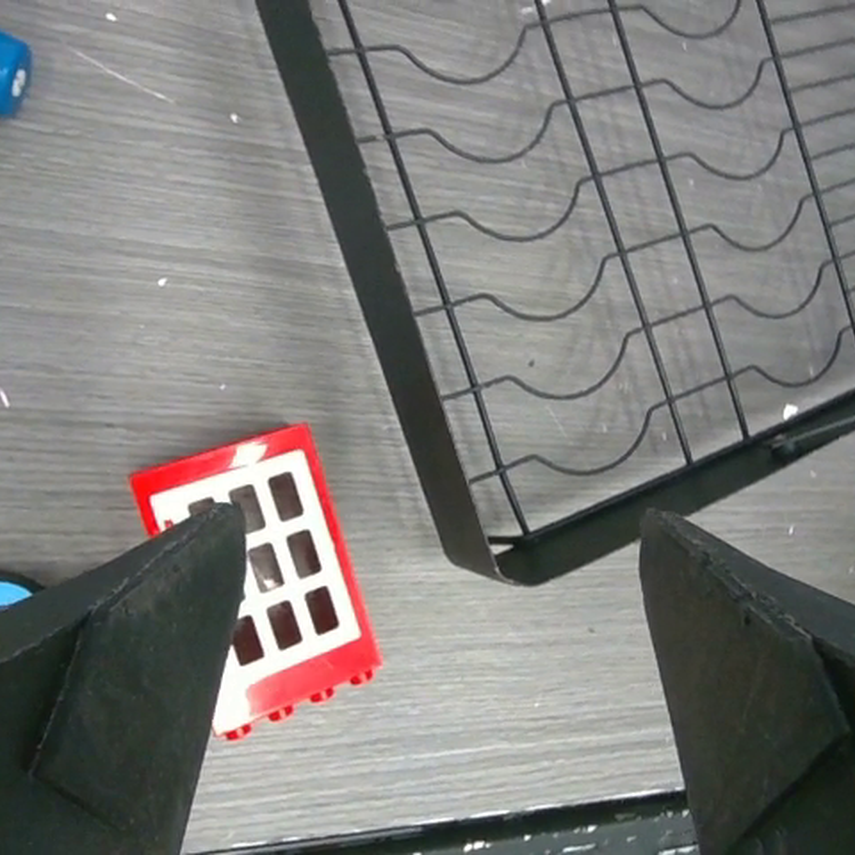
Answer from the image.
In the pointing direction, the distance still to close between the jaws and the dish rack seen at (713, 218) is 254 millimeters.
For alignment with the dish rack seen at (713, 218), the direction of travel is right.
